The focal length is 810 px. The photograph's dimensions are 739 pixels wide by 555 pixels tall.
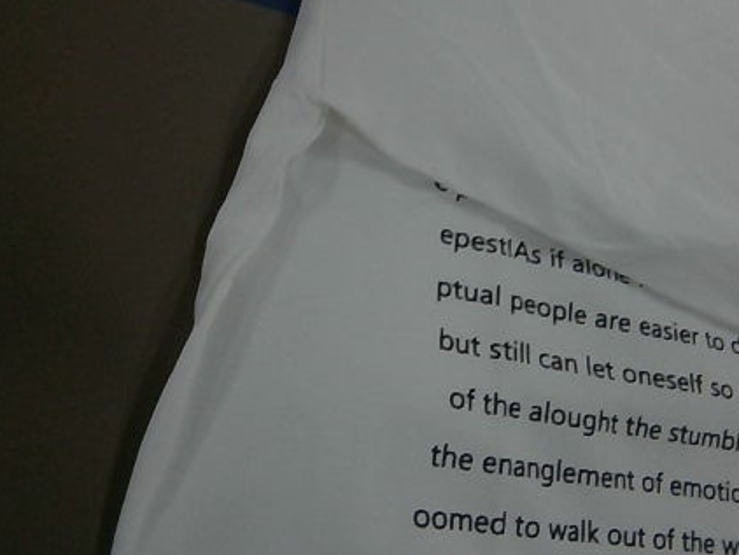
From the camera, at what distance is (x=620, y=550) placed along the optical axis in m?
0.332

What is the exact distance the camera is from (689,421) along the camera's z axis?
357mm

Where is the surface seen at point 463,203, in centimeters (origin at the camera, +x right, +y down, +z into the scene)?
(3.9, -3.1, 33.9)

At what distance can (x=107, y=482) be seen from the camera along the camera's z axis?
276mm

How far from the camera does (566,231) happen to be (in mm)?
350

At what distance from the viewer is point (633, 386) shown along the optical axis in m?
0.349

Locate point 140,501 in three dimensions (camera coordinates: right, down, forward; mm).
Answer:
(-75, 74, 274)

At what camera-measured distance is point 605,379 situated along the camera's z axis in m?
0.345

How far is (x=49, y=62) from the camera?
29.5 centimetres

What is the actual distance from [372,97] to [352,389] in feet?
0.394

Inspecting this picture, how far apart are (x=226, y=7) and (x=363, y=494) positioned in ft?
0.640

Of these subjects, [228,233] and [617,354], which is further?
[617,354]

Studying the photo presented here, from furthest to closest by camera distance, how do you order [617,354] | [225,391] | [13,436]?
[617,354] → [225,391] → [13,436]

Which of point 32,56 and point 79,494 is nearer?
point 79,494

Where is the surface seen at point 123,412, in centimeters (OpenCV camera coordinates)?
(-8.4, 4.6, 28.1)

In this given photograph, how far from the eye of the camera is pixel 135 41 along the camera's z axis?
307 mm

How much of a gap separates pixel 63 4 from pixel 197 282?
0.115 metres

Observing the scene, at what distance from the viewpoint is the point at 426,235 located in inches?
13.03

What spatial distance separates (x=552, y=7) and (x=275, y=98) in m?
0.146

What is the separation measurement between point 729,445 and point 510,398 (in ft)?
0.366

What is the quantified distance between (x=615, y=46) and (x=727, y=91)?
2.69 inches

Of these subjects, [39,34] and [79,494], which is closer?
[79,494]

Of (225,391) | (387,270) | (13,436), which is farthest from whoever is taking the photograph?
(387,270)
